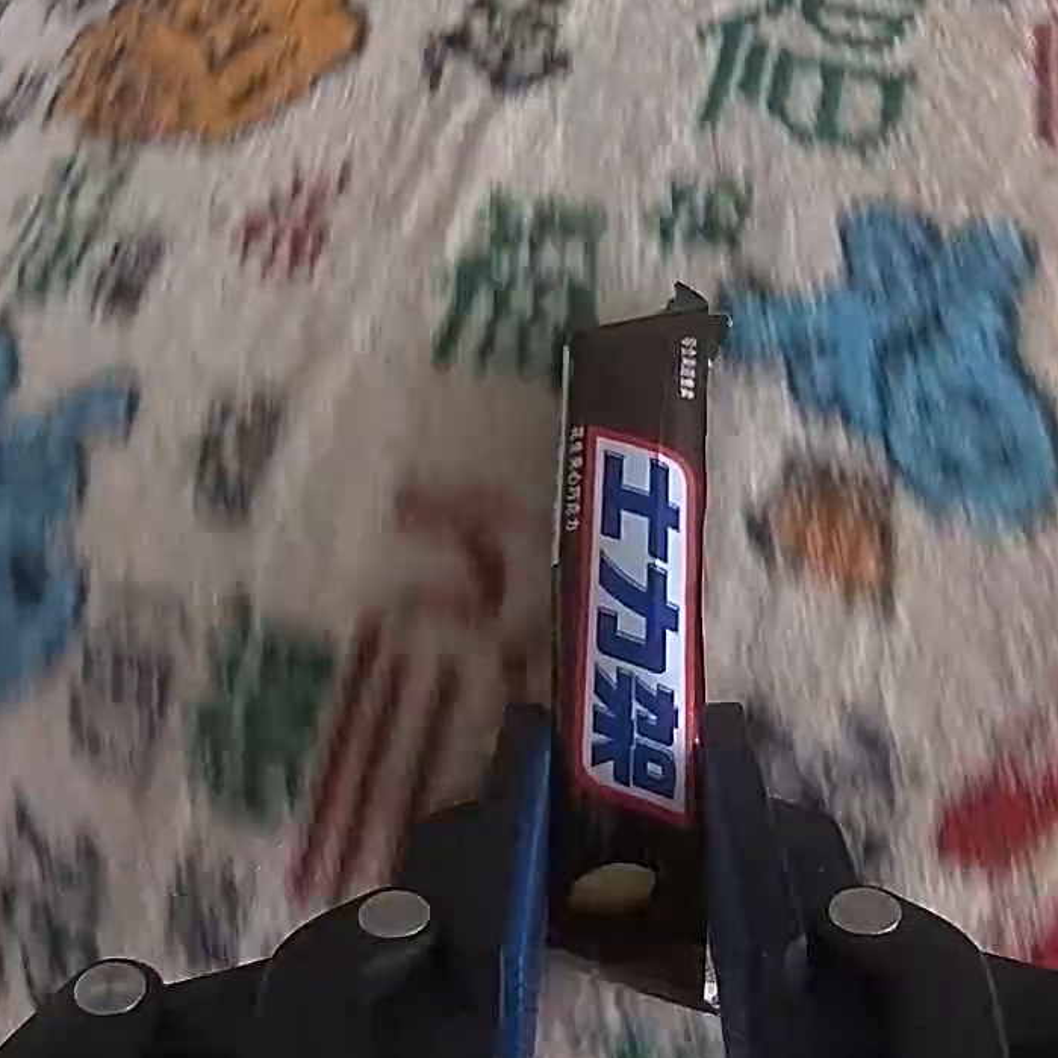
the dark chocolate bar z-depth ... 103 mm.
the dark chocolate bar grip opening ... 18 mm.
